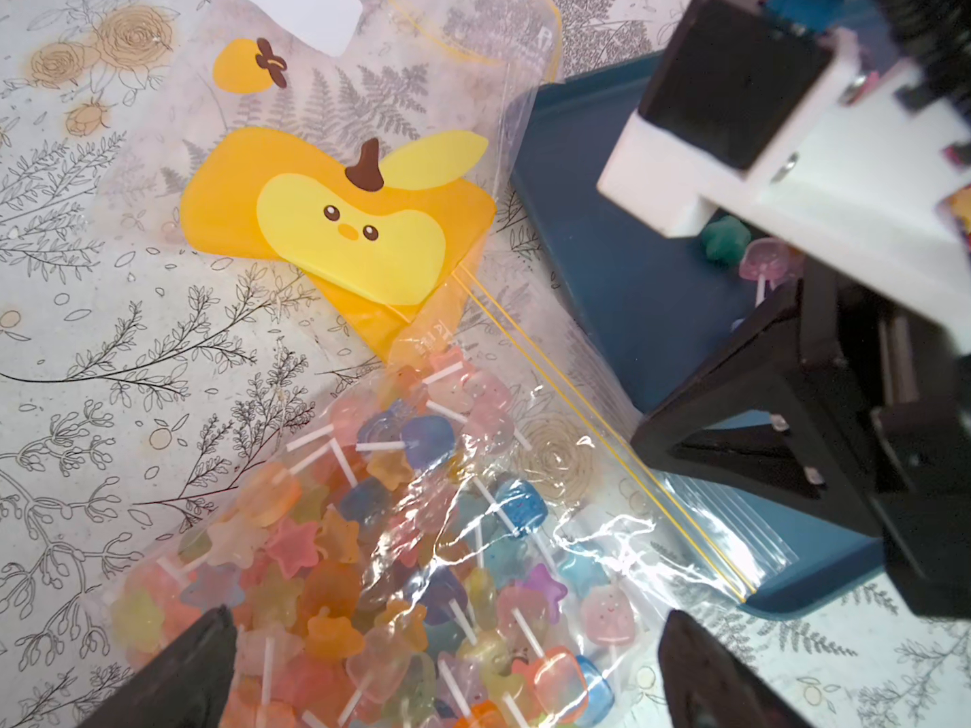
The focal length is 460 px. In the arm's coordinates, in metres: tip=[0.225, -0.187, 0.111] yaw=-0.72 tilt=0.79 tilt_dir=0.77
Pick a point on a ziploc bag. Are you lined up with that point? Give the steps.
Ziploc bag: at (266, 184)
Spot straight below the gripper: (435, 583)
Error right in the image ≈ -0.073 m
Error up in the image ≈ 0.146 m
Image right, in the arm's axes = (cos(yaw), sin(yaw)) = (cos(-0.72), sin(-0.72)) = (0.752, -0.659)
Image up, in the arm's axes = (-sin(yaw), cos(yaw)) = (0.659, 0.752)
Move = error right × image right + error up × image up = -0.073 × (0.752, -0.659) + 0.146 × (0.659, 0.752) = (0.041, 0.158) m
New position = tip + move = (0.225, -0.187) + (0.041, 0.158) = (0.266, -0.029) m
Length of the move = √(0.041² + 0.158²) = 0.163 m
Lined up (within 0.02 m)? 0.163 ≥ 0.02, so no
